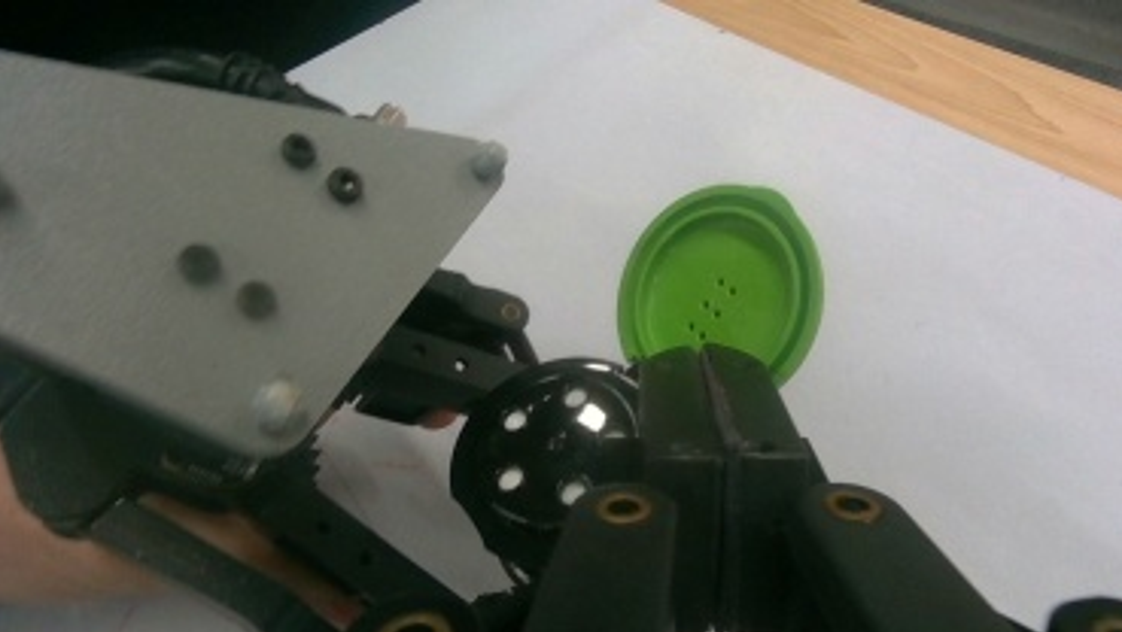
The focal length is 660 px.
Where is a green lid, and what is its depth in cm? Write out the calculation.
Location: (722, 284)
Opposite edges: (628, 262), (823, 295)
Size in pixels = √((823 − 628)² + (295 − 262)²) = 198 px
True size ≈ 3.6 cm
Distance from the camera = focal length × true size ÷ size in pixels = 660 × 3.6 ÷ 198 = 12.0 cm
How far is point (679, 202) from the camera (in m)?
0.12
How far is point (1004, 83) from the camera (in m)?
0.34
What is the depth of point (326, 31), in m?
0.42
